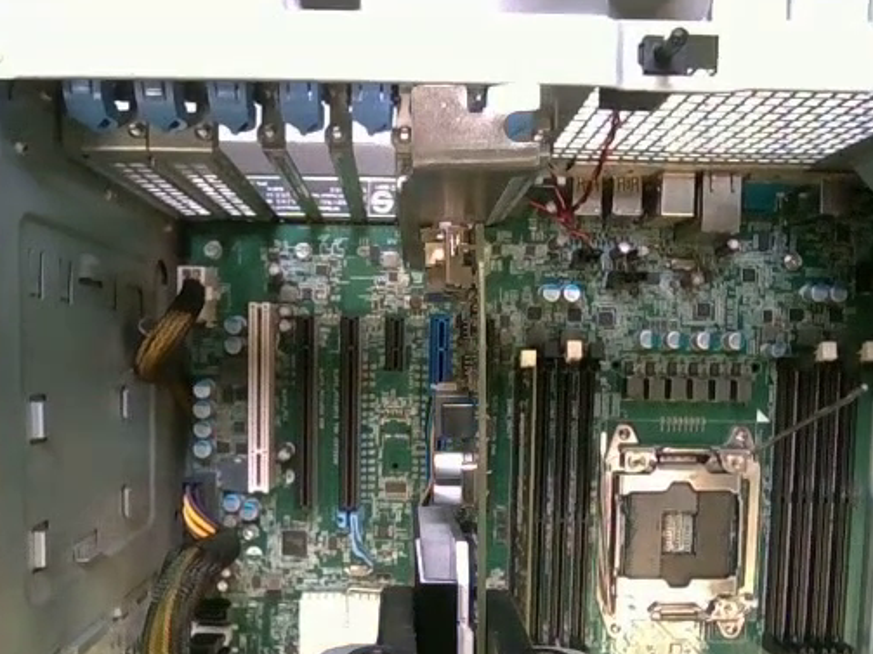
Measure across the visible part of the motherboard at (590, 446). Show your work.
True size ≈ 31.7 cm
Opposite edges: (191, 429), (866, 458)
Apparent size = sqrt((866 - 191)^2 + (458 - 429)^2) = 676 px
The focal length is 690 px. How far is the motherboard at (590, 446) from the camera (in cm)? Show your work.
Distance = focal length * true size / apparent size = 690 * 31.7 / 676 = 32.4 cm
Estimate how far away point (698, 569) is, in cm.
32.3
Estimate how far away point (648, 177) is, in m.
0.292
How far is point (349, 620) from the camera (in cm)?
32.3
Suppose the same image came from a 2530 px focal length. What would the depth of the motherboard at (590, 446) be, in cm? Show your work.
Distance = focal length * true size / apparent size = 2530 * 31.7 / 676 = 118.6 cm
